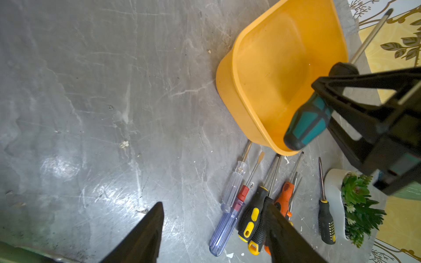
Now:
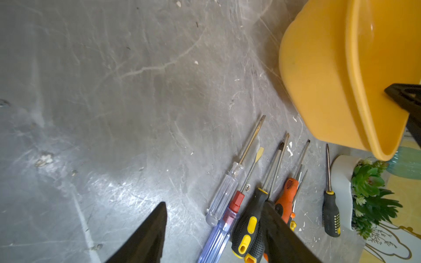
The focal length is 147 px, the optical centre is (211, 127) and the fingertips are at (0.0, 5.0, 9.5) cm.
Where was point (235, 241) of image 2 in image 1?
[241, 227]
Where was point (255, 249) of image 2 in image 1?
[258, 236]
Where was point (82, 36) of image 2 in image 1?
[154, 71]
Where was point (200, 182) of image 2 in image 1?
[216, 174]
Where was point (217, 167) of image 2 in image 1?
[229, 165]
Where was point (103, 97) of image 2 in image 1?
[161, 107]
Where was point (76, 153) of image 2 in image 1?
[141, 142]
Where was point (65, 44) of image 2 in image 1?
[145, 75]
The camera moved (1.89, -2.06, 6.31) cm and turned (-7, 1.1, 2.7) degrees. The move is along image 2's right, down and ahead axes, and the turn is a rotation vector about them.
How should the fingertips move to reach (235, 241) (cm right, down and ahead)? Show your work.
In image 1: (241, 227)
Lens distortion: small
With the camera's turn undone = (241, 227) rotated by (7, -1.1, -2.7) degrees = (240, 201)
Shift in y = 201 - 241 = -40 px
Pixels from centre = 201 - 127 = 74 px
Depth = (focal length × move down - pixels from centre × move ahead) / shift = (147 × (-2.06) - 74 × 6.31) / (-40) = (-302.82 - 466.94) / (-40) = -769.76 / (-40) = 19.2 cm
Right of the camera ≈ 3.1 cm
Down from the camera ≈ 13.9 cm
Offset = (right, down, depth) - fingertips = (3.1, 13.9, 19.2) - (0.0, 5.0, 9.5) = (3.1, 8.9, 9.7) cm
Between the fingers? no
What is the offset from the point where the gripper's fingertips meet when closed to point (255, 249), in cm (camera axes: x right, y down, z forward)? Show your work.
In image 1: (258, 236)
Lens distortion: small
With the camera's turn undone = (258, 236) rotated by (7, -1.1, -2.7) degrees = (256, 208)
Shift in y = 208 - 249 = -41 px
Pixels from centre = 208 - 127 = 81 px
Depth = (focal length × move down - pixels from centre × move ahead) / shift = (147 × (-2.06) - 81 × 6.31) / (-41) = (-302.82 - 511.11) / (-41) = -813.93 / (-41) = 19.9 cm
Right of the camera ≈ 6.0 cm
Down from the camera ≈ 15.5 cm
Offset = (right, down, depth) - fingertips = (6.0, 15.5, 19.9) - (0.0, 5.0, 9.5) = (6.0, 10.5, 10.4) cm
Between the fingers? no
